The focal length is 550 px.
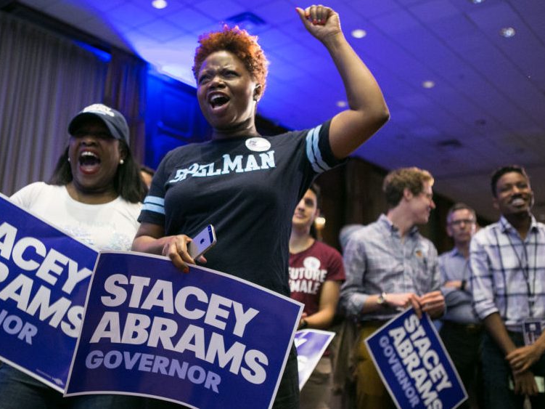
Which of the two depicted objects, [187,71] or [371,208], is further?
[371,208]

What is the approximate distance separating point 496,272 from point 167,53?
5187 mm

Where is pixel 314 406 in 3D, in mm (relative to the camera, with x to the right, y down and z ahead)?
(194, 936, 2582)

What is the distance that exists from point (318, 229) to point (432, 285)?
895mm

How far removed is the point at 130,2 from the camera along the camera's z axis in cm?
567

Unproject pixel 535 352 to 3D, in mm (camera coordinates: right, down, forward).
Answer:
(1151, 650, 2491)

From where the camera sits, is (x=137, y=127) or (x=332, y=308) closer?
(x=332, y=308)

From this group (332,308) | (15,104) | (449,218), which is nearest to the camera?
(332,308)

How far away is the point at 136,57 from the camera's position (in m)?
6.91

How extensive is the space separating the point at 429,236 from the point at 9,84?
982cm

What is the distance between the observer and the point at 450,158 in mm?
10374

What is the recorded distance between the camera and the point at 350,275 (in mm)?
2919

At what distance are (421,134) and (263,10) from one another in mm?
4411

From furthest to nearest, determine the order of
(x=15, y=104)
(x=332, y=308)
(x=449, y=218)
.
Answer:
(x=15, y=104)
(x=449, y=218)
(x=332, y=308)

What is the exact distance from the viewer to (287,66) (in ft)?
22.9

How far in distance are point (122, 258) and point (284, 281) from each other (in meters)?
0.37

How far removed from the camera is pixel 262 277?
1.20m

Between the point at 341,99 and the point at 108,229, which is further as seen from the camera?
the point at 341,99

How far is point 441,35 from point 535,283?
4.17m

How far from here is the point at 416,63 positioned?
681cm

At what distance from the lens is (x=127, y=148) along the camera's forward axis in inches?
76.5

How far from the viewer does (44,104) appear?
625 centimetres

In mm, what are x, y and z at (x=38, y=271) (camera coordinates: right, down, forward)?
(-618, 176, 1434)
